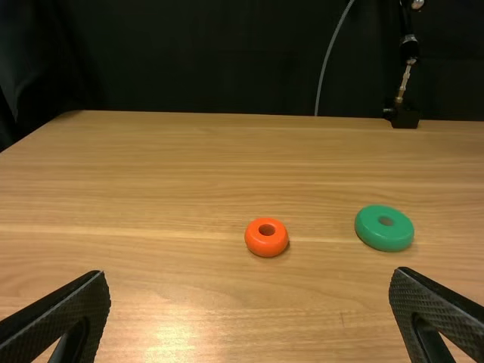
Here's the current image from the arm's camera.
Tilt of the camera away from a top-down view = 56 degrees
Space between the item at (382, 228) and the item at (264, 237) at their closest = 7.7cm
